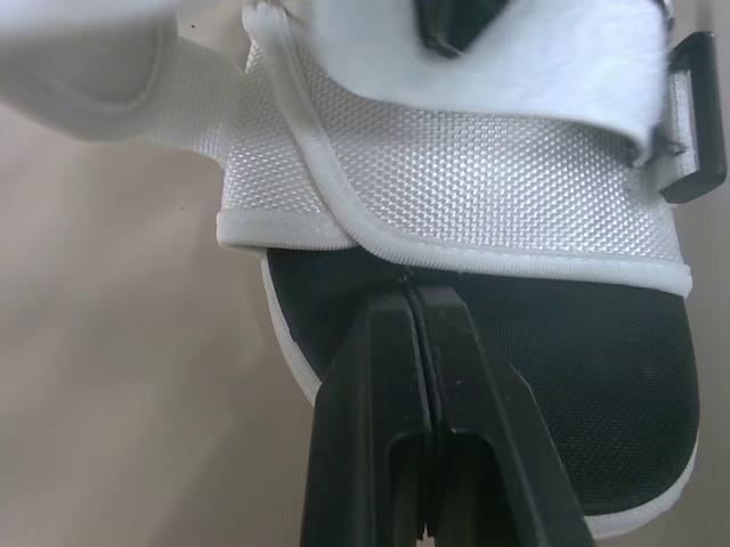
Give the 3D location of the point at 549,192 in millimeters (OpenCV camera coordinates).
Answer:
(39, -18, 95)

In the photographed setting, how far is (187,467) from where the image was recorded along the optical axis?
0.324 ft

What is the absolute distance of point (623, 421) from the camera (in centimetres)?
8.6

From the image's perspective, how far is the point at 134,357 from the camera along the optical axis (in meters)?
0.111

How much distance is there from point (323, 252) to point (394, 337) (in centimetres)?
3.5

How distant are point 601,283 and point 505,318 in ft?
0.072

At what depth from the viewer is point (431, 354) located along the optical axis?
0.065 metres

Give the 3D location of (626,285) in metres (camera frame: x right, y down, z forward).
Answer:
(0.056, 0.002, 0.095)

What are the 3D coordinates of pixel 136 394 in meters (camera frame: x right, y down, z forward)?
(-0.055, 0.029, 0.107)

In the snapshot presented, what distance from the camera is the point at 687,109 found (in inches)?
3.56

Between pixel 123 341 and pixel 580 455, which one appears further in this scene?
pixel 123 341

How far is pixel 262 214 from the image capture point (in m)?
0.096

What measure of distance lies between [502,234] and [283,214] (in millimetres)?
46

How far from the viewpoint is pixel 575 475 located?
8.2cm

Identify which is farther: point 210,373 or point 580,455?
point 210,373

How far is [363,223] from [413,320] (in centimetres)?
2.7

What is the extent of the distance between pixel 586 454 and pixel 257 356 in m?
0.075

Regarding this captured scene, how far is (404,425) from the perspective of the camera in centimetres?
5.6

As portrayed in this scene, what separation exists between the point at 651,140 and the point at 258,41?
3.38 inches

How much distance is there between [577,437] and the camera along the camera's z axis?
84 mm
